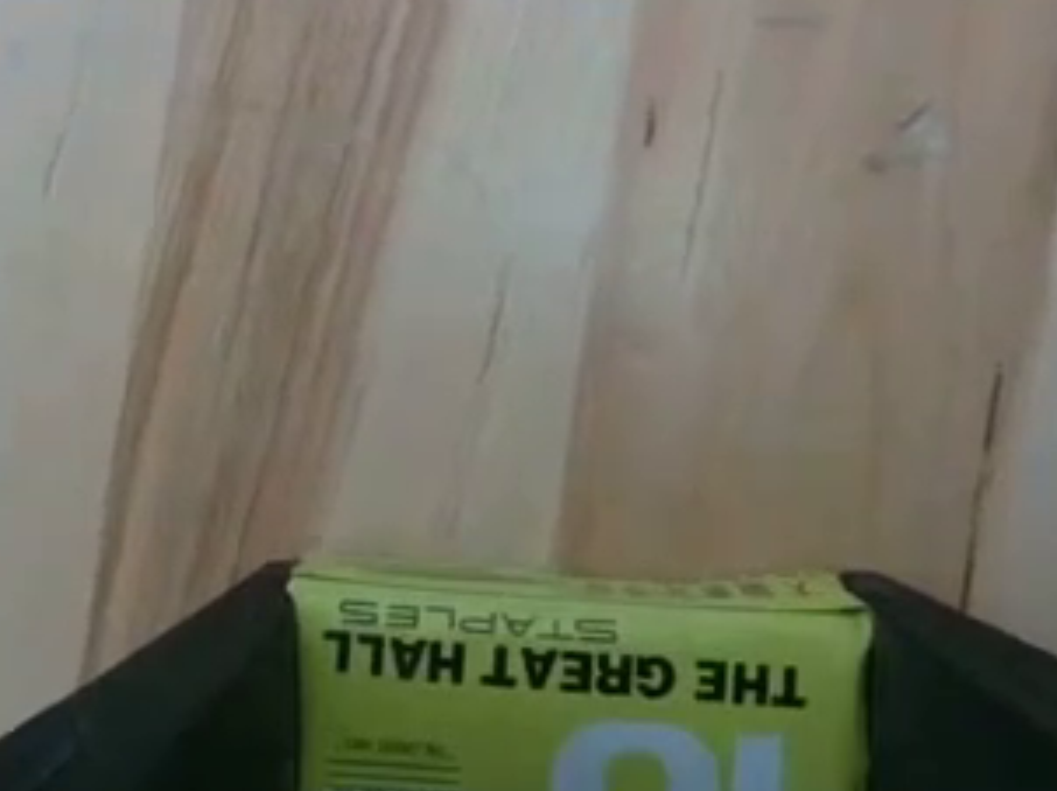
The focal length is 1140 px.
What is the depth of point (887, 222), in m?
0.108
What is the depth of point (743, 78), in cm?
10.8
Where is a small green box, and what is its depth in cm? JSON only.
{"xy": [589, 736], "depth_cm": 9.1}
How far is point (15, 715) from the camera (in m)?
0.109
